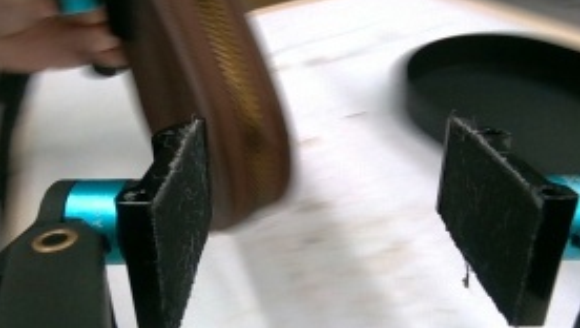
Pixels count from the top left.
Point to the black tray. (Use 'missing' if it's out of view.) 570,101
